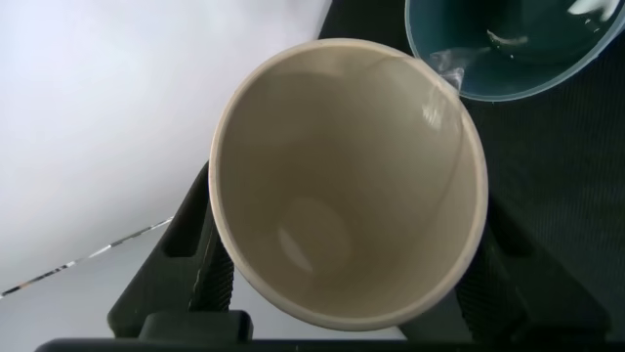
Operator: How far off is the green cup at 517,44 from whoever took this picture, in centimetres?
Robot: About 19.3 cm.
